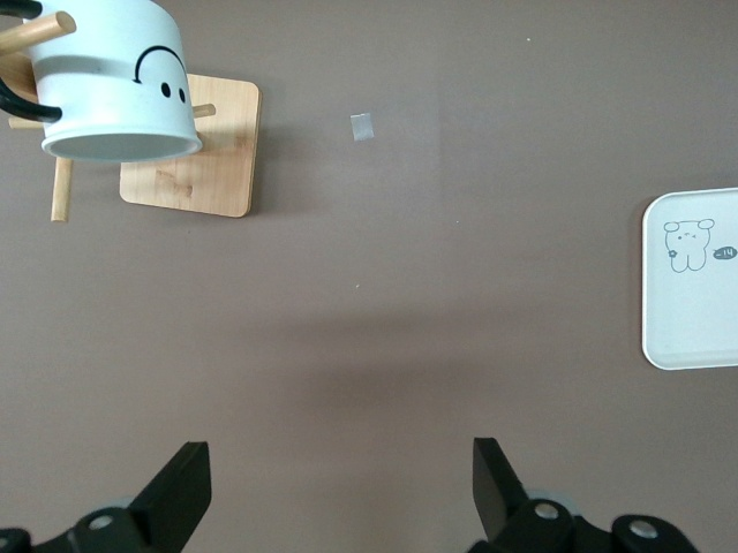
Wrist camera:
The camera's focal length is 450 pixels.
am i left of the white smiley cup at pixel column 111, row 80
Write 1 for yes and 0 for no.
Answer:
0
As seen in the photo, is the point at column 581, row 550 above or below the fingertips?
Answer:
below
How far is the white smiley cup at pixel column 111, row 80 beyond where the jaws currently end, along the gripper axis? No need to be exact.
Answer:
approx. 11 cm
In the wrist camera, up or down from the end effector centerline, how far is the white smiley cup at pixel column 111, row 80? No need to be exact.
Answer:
up by 17 cm
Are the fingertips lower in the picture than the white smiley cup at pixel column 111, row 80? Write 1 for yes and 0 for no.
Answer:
1
